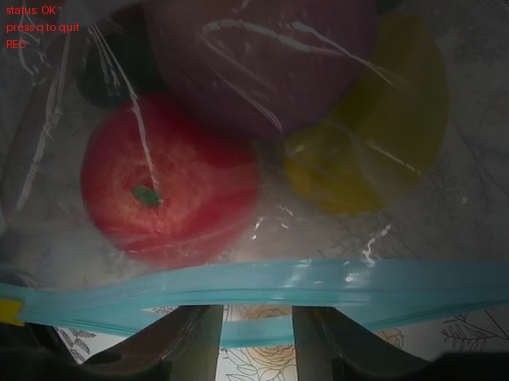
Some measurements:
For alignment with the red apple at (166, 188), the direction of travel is left.
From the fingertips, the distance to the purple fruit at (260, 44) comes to 9 centimeters.
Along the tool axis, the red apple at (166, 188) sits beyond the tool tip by 3 centimeters.
